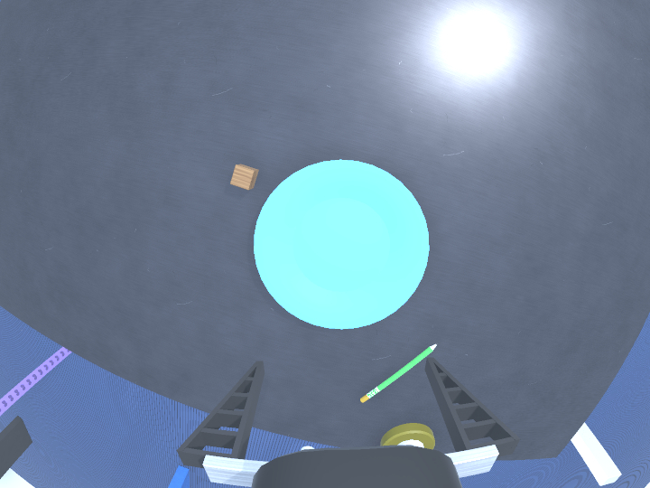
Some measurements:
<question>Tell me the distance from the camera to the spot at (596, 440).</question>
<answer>44.9 in</answer>
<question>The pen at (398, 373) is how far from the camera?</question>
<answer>16.5 in</answer>
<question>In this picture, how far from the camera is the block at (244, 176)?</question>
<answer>13.5 in</answer>
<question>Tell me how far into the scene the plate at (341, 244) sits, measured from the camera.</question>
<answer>14.8 in</answer>
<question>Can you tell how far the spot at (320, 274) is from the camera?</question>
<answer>15.3 in</answer>
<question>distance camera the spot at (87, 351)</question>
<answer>18.0 in</answer>
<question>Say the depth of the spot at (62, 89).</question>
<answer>13.4 in</answer>
